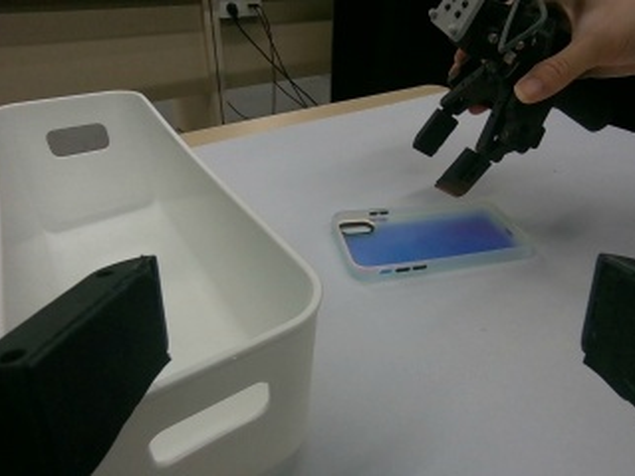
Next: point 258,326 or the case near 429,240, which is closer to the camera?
point 258,326
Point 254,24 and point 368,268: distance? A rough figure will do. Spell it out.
one hundred seventy-one centimetres
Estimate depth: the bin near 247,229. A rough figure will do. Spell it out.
twenty centimetres
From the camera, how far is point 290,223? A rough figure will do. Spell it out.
thirty-six centimetres
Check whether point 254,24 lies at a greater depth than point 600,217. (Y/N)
Y
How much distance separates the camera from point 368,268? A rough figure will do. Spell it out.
thirty-one centimetres
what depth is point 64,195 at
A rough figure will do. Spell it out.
thirty-four centimetres
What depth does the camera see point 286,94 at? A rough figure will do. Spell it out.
one hundred ninety-eight centimetres
